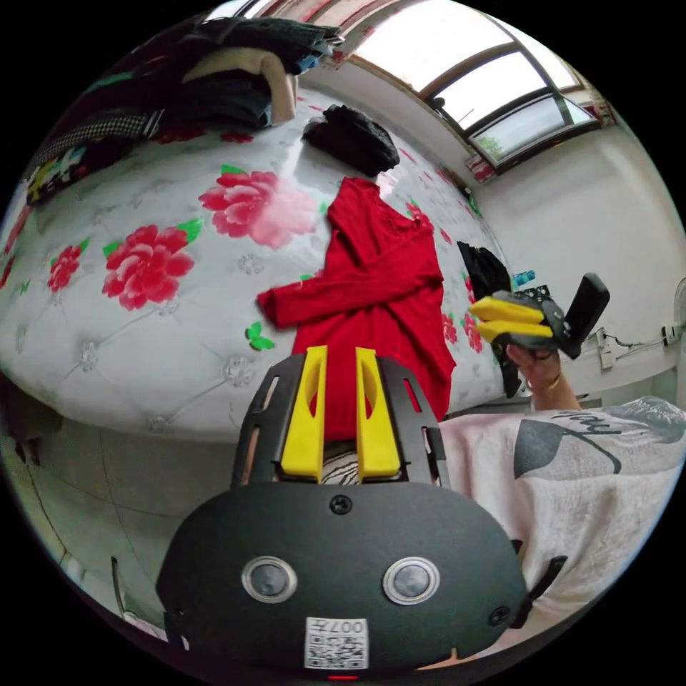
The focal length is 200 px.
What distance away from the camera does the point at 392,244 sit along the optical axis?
517 mm

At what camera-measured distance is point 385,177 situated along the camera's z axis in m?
0.686

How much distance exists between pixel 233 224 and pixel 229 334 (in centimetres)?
21.6

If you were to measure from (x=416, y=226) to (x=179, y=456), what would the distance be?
899 mm

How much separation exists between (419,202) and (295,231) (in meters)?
0.800

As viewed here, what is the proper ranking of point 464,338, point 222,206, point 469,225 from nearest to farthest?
point 222,206, point 464,338, point 469,225

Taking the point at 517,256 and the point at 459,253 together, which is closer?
the point at 459,253

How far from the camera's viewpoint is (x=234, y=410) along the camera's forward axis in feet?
0.786

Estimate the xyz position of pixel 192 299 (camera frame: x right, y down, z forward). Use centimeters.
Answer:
(-22.7, -7.4, 24.1)

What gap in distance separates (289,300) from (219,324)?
0.113 m

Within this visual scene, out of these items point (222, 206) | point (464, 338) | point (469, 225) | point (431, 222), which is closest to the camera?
point (222, 206)

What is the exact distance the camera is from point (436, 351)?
1.587 feet

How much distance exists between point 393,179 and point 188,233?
0.910 metres

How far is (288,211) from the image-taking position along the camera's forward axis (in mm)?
364

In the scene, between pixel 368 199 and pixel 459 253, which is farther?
pixel 459 253

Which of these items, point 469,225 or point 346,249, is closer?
point 346,249

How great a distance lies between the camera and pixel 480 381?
0.655m

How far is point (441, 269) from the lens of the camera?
68.4 cm

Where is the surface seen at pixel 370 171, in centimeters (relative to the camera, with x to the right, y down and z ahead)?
(9.0, -66.0, 57.5)

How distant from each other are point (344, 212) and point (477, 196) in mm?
2686

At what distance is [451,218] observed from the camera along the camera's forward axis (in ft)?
3.365

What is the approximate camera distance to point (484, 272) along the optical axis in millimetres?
890

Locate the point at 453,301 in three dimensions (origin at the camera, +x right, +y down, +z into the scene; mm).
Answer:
(393, -174, 669)
